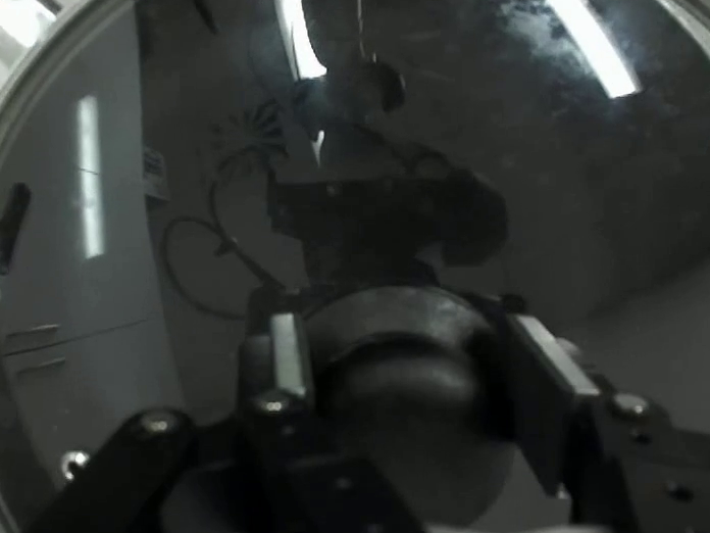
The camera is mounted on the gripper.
Seen from the camera, the knob near <409, 390> lies at a depth of 157 millimetres.
The estimated depth of the spot at <339, 496> from the camera is 95 millimetres.
Judging by eye, the spot at <402, 66> is 218 millimetres from the camera.
The knob near <409, 390> and the lid near <425, 145> sit about 89 millimetres from each other.
The picture puts the lid near <425, 145> at a depth of 221 millimetres.
The actual distance between the spot at <402, 66> and the spot at <339, 496> is close to 151 millimetres.
The 3D distance between the spot at <136, 354> and the spot at <41, 9> comes to 106 millimetres.
